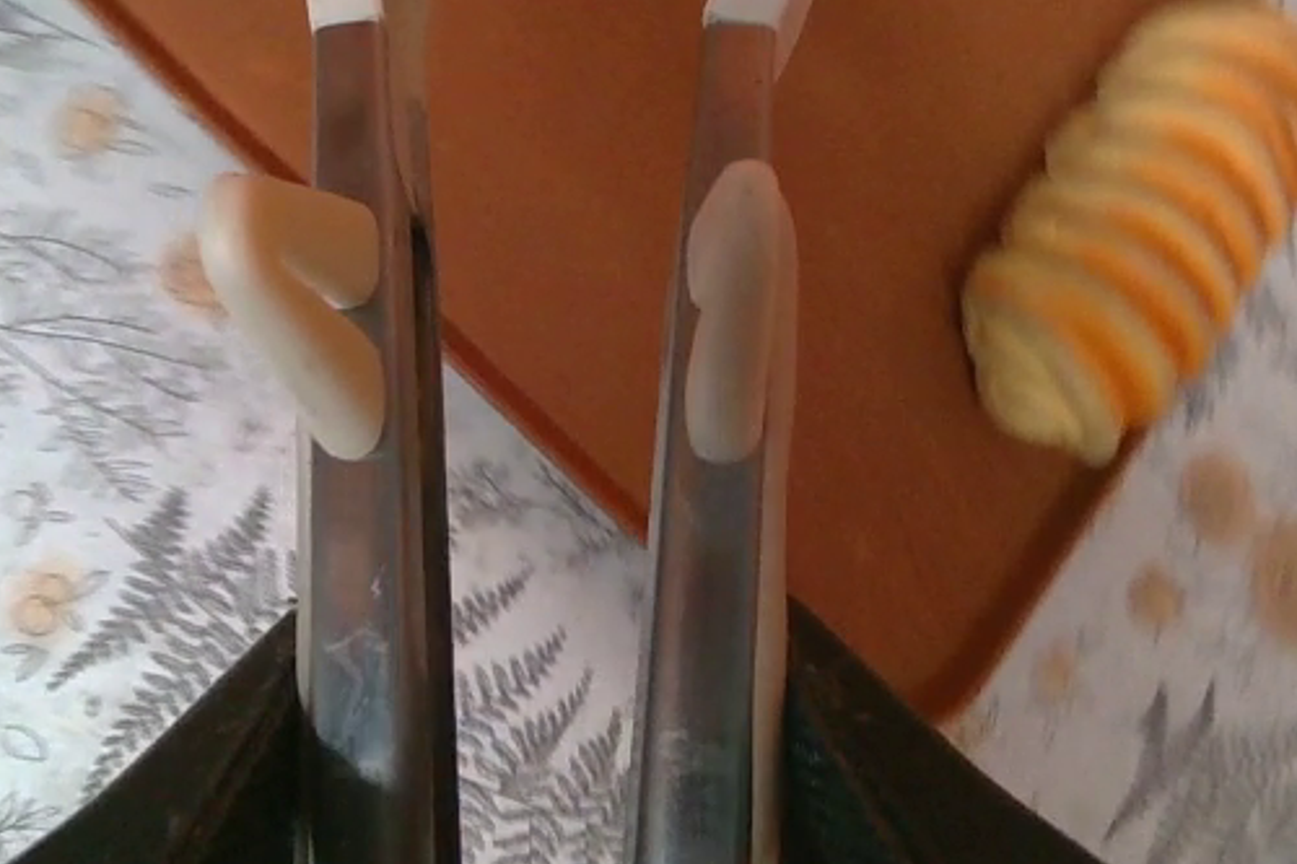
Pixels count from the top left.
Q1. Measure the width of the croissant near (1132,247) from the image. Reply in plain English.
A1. Probably around 0.062m.

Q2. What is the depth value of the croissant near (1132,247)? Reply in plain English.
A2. Roughly 0.259m from the viewpoint.

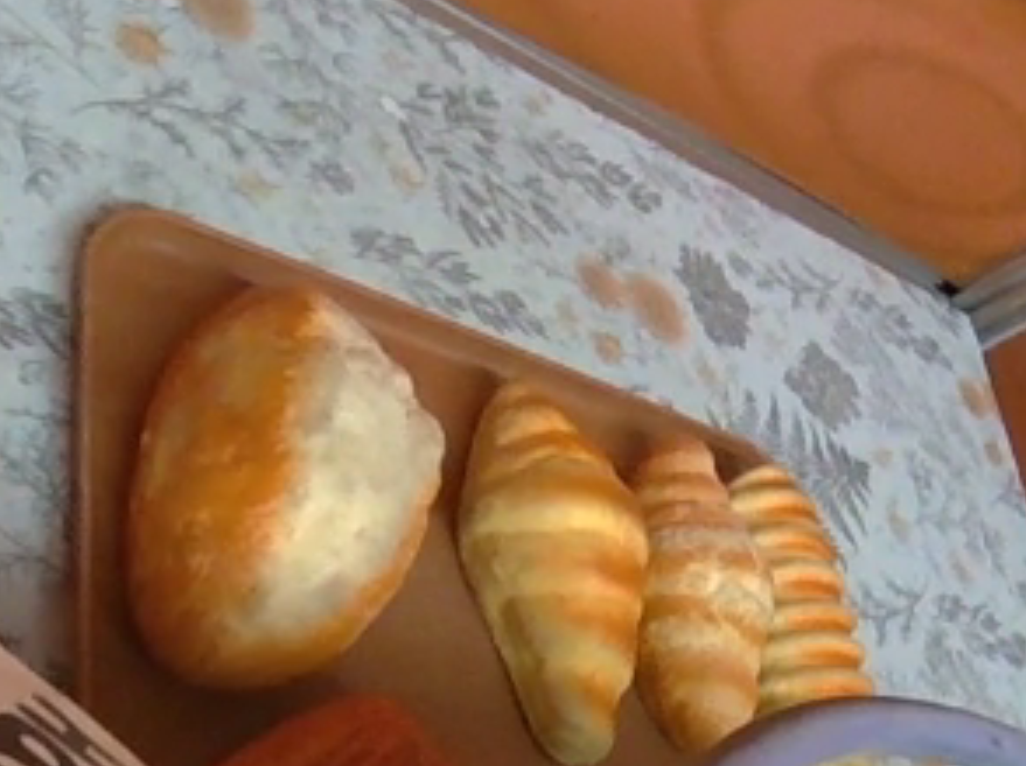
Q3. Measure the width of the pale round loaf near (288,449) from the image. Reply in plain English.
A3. Probably around 0.091m.

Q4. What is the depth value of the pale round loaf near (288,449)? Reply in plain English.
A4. Roughly 0.397m from the viewpoint.

